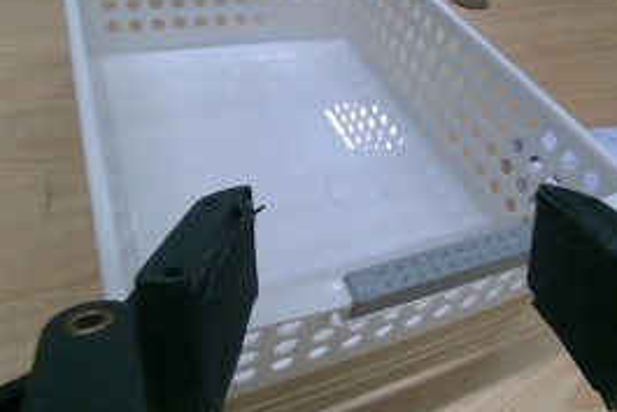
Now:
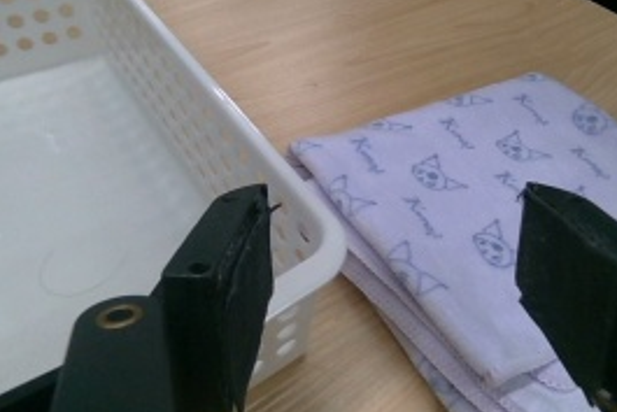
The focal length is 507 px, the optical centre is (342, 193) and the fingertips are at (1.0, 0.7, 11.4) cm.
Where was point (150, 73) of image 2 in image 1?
[408, 54]
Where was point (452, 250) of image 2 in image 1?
out of view
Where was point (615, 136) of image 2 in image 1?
out of view
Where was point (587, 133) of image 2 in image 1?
out of view
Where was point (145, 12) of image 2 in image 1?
[440, 6]
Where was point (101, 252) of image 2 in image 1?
[371, 182]
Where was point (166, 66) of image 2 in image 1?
[445, 49]
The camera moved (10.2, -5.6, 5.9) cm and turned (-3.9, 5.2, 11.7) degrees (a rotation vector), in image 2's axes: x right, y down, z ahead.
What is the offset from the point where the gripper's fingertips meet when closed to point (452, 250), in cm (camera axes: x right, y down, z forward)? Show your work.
In image 1: out of view, so can't triangulate
Depth ≈ 23.0 cm
Right of the camera = (x - centre x) * depth / focal length = (452 - 342) * 23.0 / 507 = 5.0 cm
Down from the camera = (y - centre y) * depth / focal length = (250 - 193) * 23.0 / 507 = 2.6 cm
Offset = (right, down, depth) - fingertips = (5.0, 2.6, 23.0) - (1.0, 0.7, 11.4) = (4.0, 1.9, 11.6) cm
Would the fingertips close on that exact spot? no
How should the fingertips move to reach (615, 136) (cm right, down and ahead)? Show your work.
In image 1: out of view, so can't triangulate
Depth ≈ 29.9 cm
Right of the camera = (x - centre x) * depth / focal length = (615 - 342) * 29.9 / 507 = 16.1 cm
Down from the camera = (y - centre y) * depth / focal length = (136 - 193) * 29.9 / 507 = -3.4 cm
Offset = (right, down, depth) - fingertips = (16.1, -3.4, 29.9) - (1.0, 0.7, 11.4) = (15.1, -4.1, 18.5) cm
Would the fingertips close on that exact spot? no
